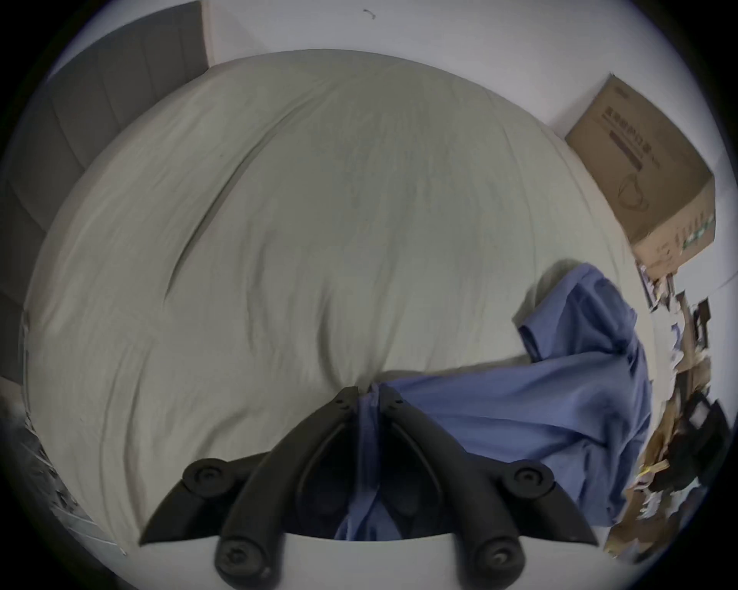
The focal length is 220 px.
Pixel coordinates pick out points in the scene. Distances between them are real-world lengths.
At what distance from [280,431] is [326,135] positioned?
233 mm

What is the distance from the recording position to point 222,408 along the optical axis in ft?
0.283

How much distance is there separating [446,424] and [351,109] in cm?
31.4

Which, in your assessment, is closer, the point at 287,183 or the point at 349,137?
the point at 287,183

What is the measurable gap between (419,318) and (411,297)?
1.3 centimetres

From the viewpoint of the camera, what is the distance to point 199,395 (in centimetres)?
8.5

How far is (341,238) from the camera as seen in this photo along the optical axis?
0.429 ft

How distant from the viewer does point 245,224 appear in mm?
123

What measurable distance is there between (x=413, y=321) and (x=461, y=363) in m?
0.039

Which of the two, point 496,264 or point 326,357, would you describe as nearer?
point 326,357

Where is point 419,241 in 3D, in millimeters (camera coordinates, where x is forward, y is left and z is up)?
(140, -33, 37)

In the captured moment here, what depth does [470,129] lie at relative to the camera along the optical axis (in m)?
0.231

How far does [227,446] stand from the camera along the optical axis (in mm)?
80

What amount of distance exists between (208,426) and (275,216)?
0.434 ft

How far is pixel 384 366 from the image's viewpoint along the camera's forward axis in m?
0.110

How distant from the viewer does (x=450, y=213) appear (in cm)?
15.5

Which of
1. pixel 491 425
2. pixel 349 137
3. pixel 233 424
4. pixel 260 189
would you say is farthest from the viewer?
pixel 349 137

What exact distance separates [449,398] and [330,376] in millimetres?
67

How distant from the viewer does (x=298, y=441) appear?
0.060 metres

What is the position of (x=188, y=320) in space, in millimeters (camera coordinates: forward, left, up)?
(97, 104, -14)

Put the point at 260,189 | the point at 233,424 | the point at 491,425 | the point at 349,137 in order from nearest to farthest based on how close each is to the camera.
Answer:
the point at 233,424
the point at 491,425
the point at 260,189
the point at 349,137

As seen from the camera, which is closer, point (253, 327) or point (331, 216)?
point (253, 327)

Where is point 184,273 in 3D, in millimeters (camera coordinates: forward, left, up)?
(105, 116, 14)
